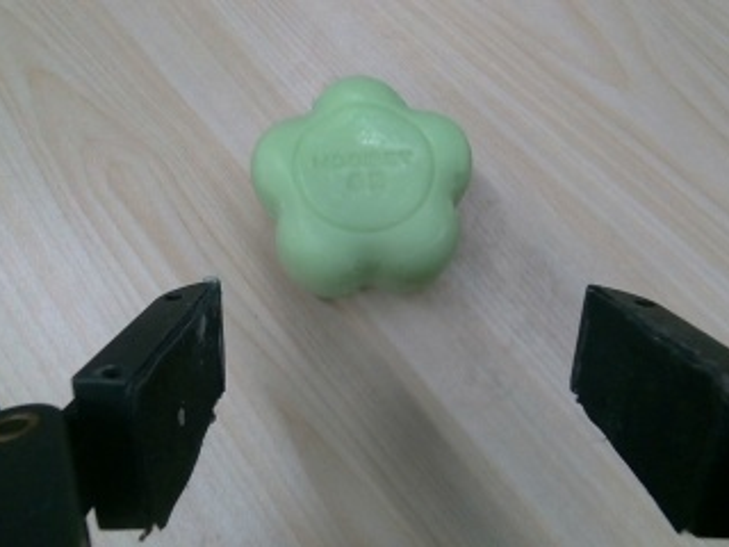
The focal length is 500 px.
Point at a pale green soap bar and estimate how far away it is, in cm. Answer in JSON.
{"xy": [363, 165], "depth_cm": 13.6}
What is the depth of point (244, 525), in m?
0.146
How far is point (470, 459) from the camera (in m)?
0.151
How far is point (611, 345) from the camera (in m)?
0.087
